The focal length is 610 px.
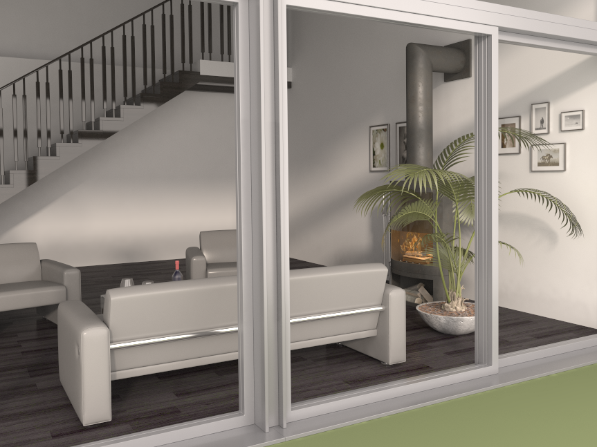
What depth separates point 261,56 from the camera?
116 inches

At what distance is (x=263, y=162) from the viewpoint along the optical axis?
2996 mm

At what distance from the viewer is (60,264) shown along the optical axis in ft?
17.9

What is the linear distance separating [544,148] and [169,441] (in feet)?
13.4

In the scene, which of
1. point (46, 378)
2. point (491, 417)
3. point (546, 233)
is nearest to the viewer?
point (491, 417)

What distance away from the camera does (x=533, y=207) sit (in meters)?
5.59

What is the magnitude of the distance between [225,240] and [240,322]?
353 centimetres

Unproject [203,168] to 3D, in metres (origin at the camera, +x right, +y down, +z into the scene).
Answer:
(-1.54, -0.89, 9.97)

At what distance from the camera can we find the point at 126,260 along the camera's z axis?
9.47m

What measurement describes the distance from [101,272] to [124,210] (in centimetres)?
124

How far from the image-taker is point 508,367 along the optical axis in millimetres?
4051

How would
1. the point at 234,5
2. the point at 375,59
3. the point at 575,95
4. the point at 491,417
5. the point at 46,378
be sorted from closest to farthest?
1. the point at 234,5
2. the point at 491,417
3. the point at 46,378
4. the point at 575,95
5. the point at 375,59

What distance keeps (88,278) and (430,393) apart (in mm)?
5687

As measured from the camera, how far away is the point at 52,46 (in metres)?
9.68

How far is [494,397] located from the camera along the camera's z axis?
3.58 meters

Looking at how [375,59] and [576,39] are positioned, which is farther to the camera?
[375,59]

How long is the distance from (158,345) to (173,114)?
22.2 feet

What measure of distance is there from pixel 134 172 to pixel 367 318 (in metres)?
6.25

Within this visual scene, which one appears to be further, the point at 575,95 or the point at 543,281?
the point at 543,281

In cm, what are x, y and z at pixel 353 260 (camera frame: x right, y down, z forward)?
(74, 49, 823)

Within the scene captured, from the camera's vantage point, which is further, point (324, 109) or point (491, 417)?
point (324, 109)

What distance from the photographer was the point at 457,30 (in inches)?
143

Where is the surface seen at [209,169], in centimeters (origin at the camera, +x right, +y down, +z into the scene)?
(-146, -88, 1001)
